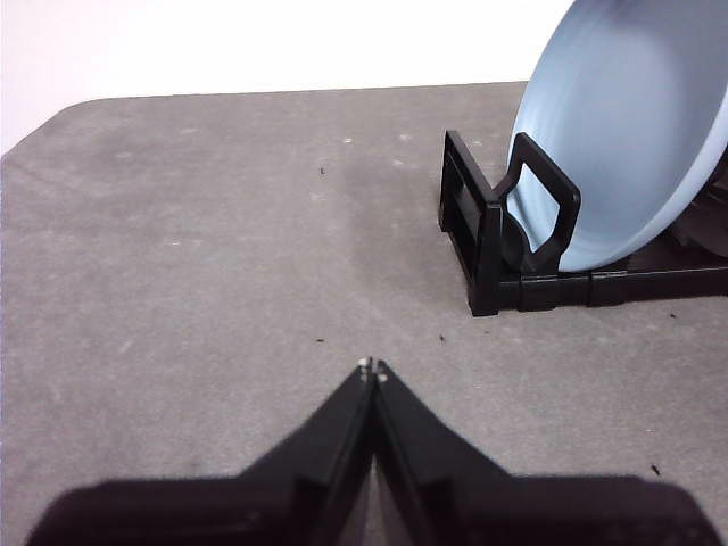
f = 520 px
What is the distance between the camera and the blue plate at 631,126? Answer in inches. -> 12.6 inches
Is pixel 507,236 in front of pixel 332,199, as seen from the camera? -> yes
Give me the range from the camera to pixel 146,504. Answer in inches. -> 2.1 inches
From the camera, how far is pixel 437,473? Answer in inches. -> 3.1 inches
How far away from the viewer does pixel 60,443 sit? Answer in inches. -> 9.7 inches
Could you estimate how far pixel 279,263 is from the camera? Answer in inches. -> 14.5 inches
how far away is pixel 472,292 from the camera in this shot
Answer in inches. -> 12.7 inches
